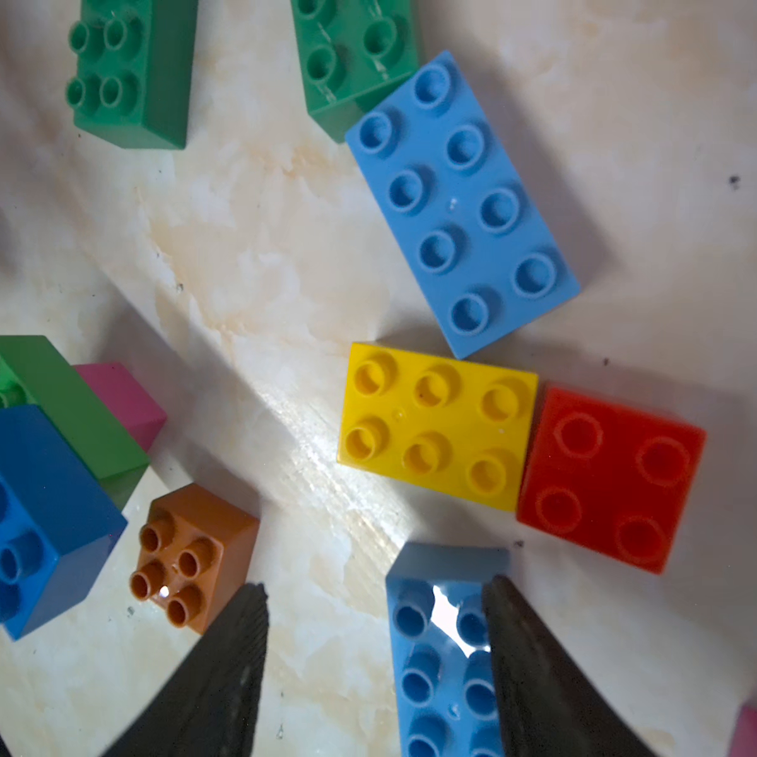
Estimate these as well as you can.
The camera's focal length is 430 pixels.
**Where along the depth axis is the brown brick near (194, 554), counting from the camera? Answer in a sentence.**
The brown brick near (194, 554) has a depth from the camera of 13.2 centimetres.

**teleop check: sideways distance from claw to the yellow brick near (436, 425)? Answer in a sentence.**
Taken left-right from the claw, the yellow brick near (436, 425) is located 1.4 centimetres right.

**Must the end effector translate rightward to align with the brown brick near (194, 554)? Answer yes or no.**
no

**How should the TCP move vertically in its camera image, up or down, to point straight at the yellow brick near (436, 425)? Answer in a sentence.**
Seen from the hand camera, aiming at the yellow brick near (436, 425) calls for a shift up.

